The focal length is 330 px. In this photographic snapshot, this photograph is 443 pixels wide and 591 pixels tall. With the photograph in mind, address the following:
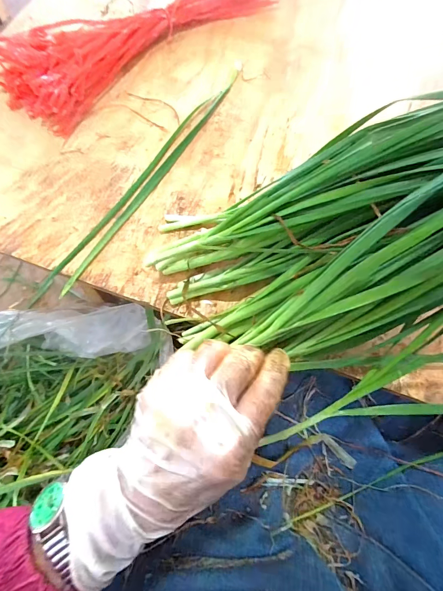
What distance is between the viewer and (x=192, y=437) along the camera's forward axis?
0.577 feet

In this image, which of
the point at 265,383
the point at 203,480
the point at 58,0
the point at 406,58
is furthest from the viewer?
the point at 58,0

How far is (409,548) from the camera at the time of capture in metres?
0.304

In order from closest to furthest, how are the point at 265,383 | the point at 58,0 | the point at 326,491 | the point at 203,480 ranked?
the point at 203,480, the point at 265,383, the point at 326,491, the point at 58,0

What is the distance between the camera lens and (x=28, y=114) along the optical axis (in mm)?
366

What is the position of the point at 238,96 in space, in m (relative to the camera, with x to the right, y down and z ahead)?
(0.019, -0.224, 0.376)

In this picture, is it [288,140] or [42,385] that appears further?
[42,385]

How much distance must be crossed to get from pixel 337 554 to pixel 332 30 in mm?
577

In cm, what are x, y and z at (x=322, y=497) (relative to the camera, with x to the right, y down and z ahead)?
(10.3, 20.6, 33.9)

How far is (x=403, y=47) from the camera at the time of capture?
396 millimetres

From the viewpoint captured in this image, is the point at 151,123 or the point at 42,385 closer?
the point at 151,123

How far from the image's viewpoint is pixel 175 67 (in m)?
0.389

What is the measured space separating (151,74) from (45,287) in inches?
25.52

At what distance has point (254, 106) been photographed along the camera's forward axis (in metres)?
0.371

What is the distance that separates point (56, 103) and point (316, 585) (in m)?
0.513

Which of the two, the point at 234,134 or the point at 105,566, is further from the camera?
the point at 234,134

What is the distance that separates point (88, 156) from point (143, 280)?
15.6 centimetres

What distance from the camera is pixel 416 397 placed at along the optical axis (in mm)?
268

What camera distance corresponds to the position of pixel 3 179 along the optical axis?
0.339m

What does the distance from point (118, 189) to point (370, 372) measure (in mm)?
289

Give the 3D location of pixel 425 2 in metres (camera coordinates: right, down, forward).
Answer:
(0.262, -0.377, 0.428)

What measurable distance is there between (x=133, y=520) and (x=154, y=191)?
27.4 cm

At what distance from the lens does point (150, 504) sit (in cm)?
18.8
